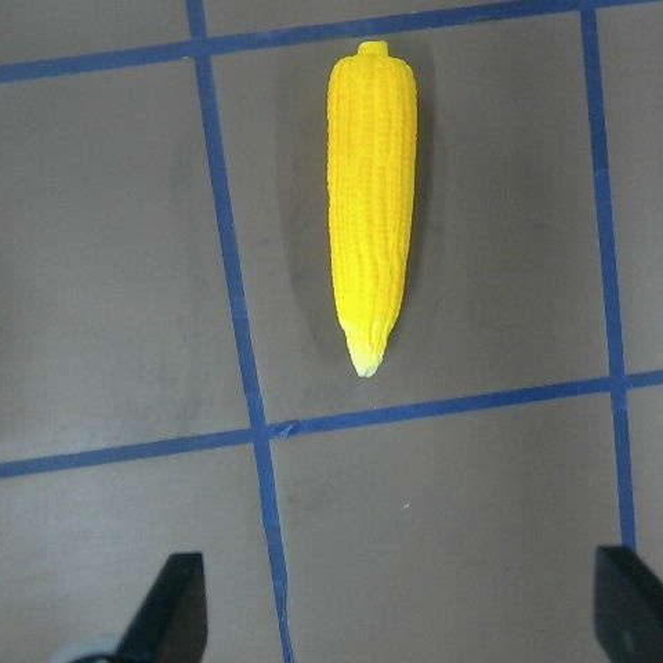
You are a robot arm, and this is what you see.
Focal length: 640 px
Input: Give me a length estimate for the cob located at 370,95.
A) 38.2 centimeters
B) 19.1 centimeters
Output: B)
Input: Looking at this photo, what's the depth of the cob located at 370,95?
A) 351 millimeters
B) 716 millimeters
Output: A)
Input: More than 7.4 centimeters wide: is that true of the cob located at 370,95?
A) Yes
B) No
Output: B)
